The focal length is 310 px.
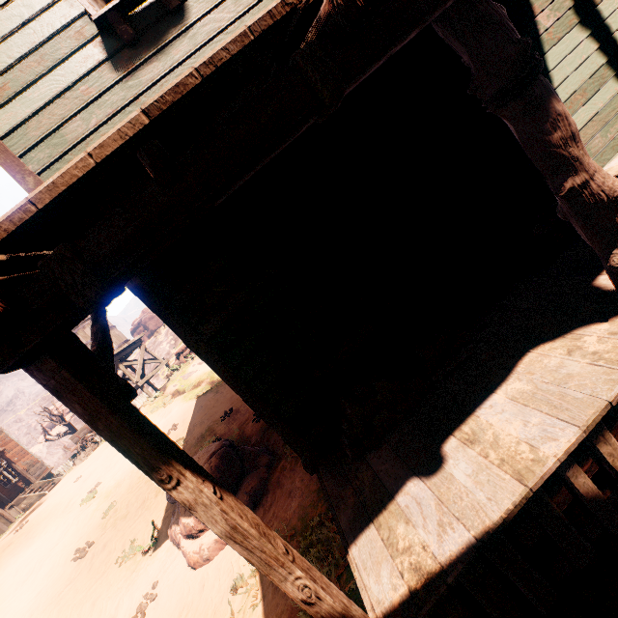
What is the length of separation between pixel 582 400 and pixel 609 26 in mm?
5402

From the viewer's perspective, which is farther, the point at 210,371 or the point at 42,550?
the point at 210,371

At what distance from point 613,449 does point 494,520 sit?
996mm

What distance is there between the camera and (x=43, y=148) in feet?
9.90

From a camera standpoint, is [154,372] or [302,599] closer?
[302,599]

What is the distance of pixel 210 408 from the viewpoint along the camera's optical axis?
12.8 m

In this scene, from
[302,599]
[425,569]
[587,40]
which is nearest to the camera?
[302,599]

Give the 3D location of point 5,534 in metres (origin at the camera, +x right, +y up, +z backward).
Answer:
(-14.59, -10.83, -14.84)

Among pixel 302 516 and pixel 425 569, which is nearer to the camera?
pixel 425 569

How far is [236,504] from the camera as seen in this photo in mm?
1751

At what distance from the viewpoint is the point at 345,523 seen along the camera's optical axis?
2.67 meters

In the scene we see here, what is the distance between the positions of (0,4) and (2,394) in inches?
3548

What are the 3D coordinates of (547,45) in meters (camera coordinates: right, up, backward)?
(3.10, 3.41, -4.01)

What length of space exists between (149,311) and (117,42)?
2083 inches

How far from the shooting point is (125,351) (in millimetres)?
19156

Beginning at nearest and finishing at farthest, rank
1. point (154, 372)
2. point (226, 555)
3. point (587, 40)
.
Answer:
1. point (587, 40)
2. point (226, 555)
3. point (154, 372)

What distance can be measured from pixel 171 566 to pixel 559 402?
7.69 metres

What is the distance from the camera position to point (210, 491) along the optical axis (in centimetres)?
165

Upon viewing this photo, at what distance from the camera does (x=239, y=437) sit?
947 centimetres

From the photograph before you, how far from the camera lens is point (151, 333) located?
49.1 meters

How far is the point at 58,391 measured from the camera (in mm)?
1478

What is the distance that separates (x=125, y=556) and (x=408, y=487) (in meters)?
8.60

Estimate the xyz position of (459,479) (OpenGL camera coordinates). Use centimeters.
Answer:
(108, -123, -223)
